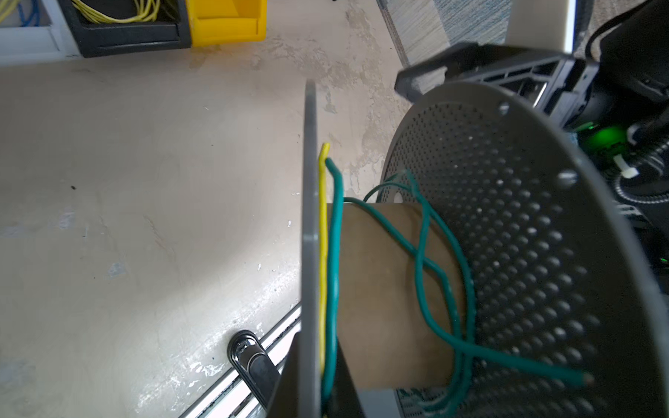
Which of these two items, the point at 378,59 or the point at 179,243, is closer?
the point at 179,243

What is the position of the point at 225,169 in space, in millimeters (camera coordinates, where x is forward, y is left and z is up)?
(356, 162, 55)

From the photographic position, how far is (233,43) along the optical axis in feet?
1.280

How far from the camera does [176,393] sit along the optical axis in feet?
0.943

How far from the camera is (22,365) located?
21.7 centimetres

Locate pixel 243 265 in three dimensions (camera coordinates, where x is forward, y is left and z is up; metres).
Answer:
(0.354, 0.134, -0.076)

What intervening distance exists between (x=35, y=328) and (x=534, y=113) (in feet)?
1.332

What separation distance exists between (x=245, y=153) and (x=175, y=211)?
0.127 metres

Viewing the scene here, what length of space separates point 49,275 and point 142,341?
11.2cm

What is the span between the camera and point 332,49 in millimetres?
527

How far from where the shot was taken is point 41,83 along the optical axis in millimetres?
246

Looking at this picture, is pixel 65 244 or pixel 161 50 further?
pixel 161 50

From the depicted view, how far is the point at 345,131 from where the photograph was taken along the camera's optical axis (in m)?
0.516

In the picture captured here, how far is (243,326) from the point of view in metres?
0.344

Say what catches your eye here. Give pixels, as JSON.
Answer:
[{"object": "thin yellow wire", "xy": [324, 219]}]

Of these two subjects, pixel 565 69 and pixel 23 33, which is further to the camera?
pixel 23 33

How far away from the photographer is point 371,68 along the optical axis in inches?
23.60

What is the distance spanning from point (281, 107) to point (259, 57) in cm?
8.5
